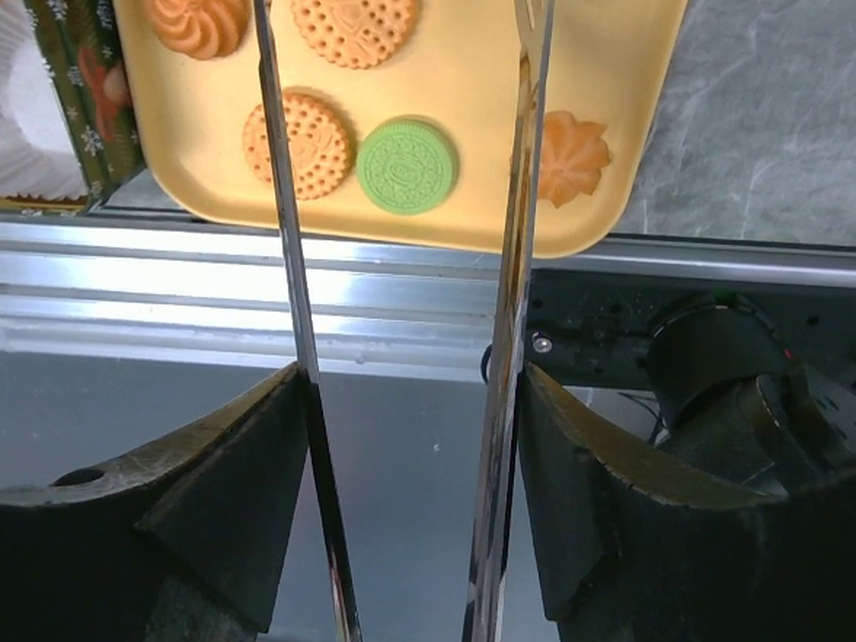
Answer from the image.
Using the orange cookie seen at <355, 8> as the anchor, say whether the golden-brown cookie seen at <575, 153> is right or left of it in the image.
Right
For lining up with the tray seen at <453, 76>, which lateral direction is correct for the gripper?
Right
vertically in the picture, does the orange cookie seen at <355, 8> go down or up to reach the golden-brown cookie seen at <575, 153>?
Down
